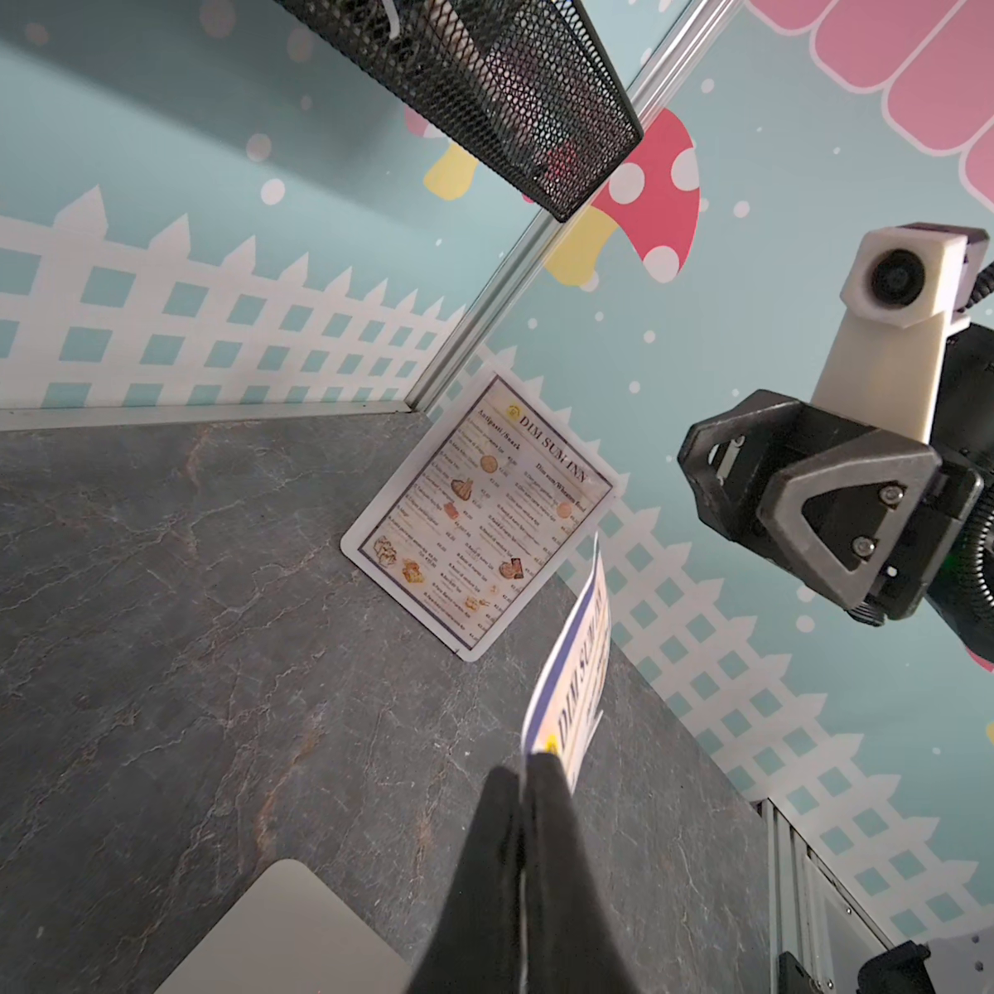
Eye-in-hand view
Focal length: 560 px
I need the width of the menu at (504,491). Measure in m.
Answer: approximately 0.197 m
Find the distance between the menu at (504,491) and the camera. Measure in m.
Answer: approximately 0.506 m
